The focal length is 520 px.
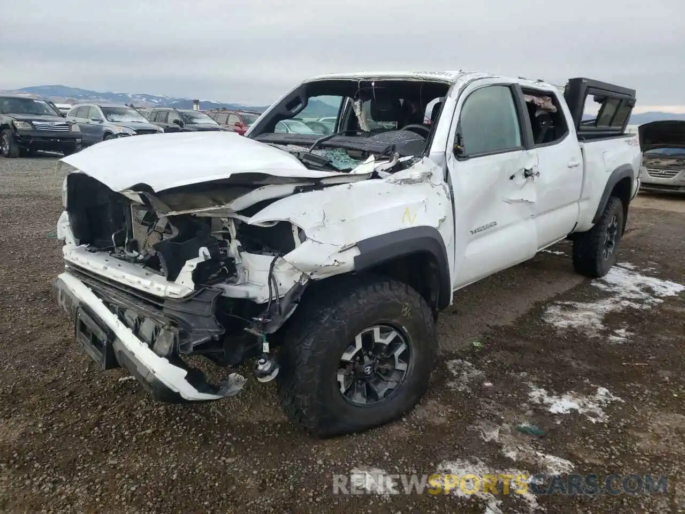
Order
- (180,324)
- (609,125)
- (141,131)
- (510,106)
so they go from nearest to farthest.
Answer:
(180,324)
(510,106)
(609,125)
(141,131)

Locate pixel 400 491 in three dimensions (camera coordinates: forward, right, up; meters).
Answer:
(2.37, 0.26, -1.08)

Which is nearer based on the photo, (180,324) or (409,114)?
(180,324)

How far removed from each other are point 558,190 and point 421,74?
1.51 meters

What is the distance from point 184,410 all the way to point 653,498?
2413 mm

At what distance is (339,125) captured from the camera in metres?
4.64

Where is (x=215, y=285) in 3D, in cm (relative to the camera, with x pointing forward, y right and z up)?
(236, -58, -13)

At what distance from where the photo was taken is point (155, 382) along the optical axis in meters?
2.27

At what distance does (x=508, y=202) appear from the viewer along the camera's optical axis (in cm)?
361

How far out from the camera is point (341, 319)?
2.50 m

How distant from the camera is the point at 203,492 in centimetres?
234

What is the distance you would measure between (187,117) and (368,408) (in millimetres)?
16501

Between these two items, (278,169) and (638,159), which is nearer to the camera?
(278,169)

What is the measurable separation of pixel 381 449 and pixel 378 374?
381 millimetres

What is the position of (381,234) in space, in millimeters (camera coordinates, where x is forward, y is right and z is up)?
(2566, 195, 110)

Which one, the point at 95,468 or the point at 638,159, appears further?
the point at 638,159

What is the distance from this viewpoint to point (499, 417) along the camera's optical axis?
2.96 m

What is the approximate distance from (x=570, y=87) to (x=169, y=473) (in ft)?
14.6

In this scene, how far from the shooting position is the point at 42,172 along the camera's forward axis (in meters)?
12.5

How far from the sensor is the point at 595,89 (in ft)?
15.9

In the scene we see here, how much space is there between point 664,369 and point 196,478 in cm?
313

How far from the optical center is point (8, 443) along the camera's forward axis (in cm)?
261

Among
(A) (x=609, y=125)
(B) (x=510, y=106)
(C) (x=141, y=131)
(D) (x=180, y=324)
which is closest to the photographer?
(D) (x=180, y=324)
